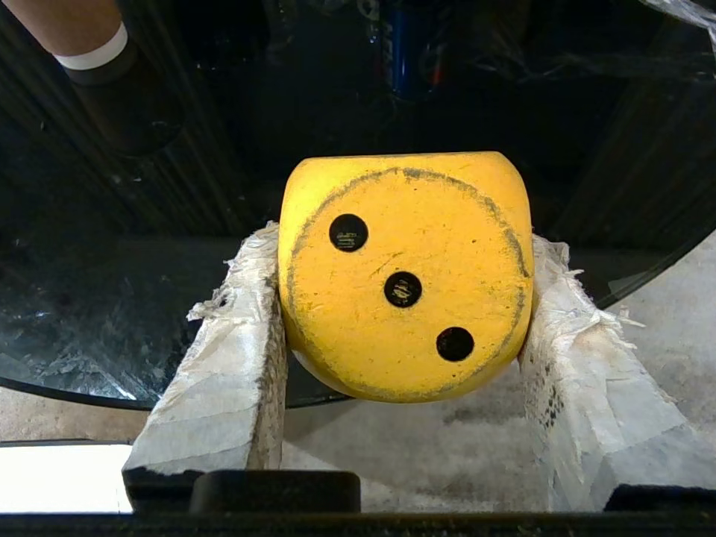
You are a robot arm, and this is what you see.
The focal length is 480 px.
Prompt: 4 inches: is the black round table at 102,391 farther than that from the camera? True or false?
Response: True.

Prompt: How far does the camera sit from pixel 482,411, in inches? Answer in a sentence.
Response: The scene depth at pixel 482,411 is 26 inches.

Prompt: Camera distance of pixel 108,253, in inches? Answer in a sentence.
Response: Relative to the camera, pixel 108,253 sits at a depth of 12 inches.

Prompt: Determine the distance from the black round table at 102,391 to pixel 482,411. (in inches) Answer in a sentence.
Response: The distance from the black round table at 102,391 to pixel 482,411 is 20 inches.

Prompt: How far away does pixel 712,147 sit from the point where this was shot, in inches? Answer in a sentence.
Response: Judging by eye, pixel 712,147 is 12 inches from the camera.

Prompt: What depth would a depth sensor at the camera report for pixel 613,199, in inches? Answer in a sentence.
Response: The range from the camera to pixel 613,199 is 12 inches.

